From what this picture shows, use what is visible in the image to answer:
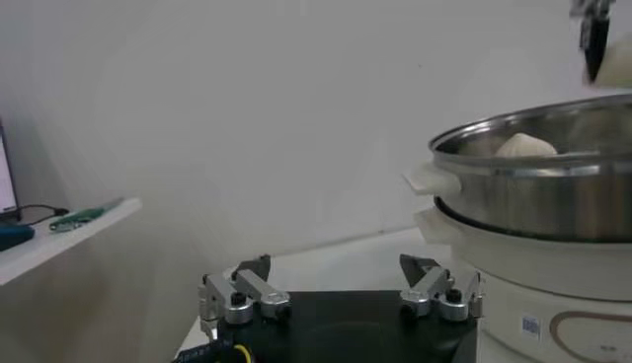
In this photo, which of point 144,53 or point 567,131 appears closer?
point 567,131

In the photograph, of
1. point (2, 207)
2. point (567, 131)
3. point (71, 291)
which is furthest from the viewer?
point (71, 291)

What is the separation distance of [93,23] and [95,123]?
191mm

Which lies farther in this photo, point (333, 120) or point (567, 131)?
point (333, 120)

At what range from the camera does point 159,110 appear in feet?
2.133

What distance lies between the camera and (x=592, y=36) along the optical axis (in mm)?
305

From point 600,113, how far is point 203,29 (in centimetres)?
65.5

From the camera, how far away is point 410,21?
60.4 centimetres

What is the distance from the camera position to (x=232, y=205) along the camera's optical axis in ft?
2.298

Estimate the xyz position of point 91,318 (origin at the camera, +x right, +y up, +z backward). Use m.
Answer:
(-0.549, -0.322, -0.773)

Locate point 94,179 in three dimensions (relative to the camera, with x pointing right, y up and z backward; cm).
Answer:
(-48.0, 1.2, -68.6)

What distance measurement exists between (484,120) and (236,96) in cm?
44.8

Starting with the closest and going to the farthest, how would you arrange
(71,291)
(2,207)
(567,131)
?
(567,131)
(2,207)
(71,291)

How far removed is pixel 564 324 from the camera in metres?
0.285

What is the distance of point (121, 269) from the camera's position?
29.12 inches

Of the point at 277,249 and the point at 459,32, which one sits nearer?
the point at 459,32

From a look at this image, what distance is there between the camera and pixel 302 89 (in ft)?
2.094

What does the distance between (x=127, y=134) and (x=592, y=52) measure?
0.746m

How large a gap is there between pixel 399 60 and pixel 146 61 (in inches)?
19.32

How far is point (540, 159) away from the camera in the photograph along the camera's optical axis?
25.5 centimetres

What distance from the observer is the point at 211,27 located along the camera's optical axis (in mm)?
611

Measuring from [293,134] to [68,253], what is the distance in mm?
581

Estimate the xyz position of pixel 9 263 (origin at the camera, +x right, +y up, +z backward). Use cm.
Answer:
(-33.7, -8.6, -35.0)
